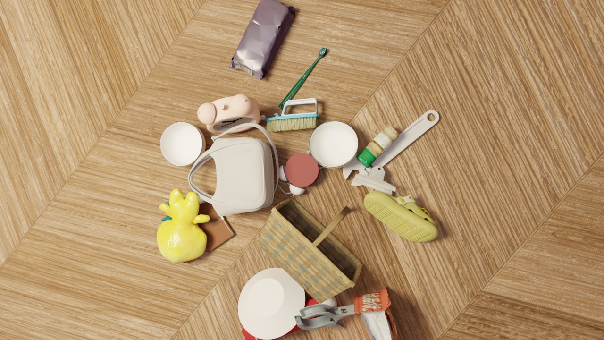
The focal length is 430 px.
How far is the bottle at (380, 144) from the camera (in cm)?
103.5
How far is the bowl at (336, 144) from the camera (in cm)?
105.1
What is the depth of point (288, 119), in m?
1.049
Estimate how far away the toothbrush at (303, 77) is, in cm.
109.4
